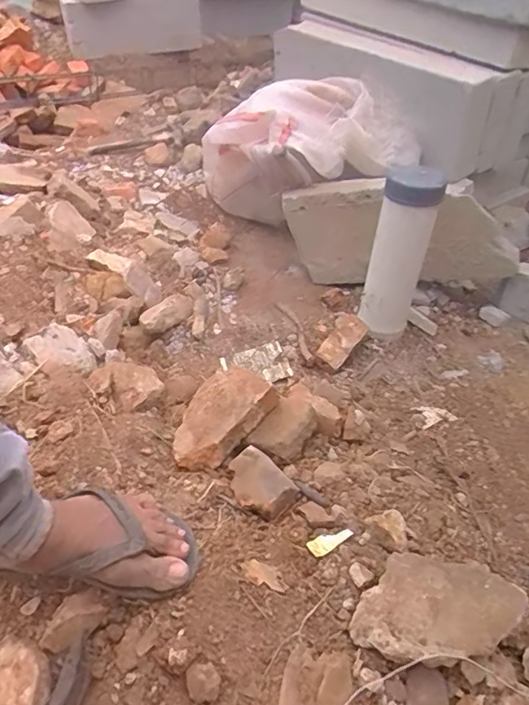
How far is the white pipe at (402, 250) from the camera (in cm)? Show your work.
Opposite edges: (419, 166), (384, 336)
True size ~ 29.8 cm
Size in the image = sqrt((419 - 384)**2 + (336 - 166)**2) = 174 px
Focal length ~ 520 px
Depth = focal length * true size / size in the image = 520 * 29.8 / 174 = 89.1 cm
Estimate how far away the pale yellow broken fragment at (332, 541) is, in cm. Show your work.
Opposite edges: (310, 553), (351, 530)
True size ~ 5.3 cm
Size in the image = sqrt((351 - 310)**2 + (553 - 530)**2) = 47 px
Depth = focal length * true size / size in the image = 520 * 5.3 / 47 = 58.6 cm
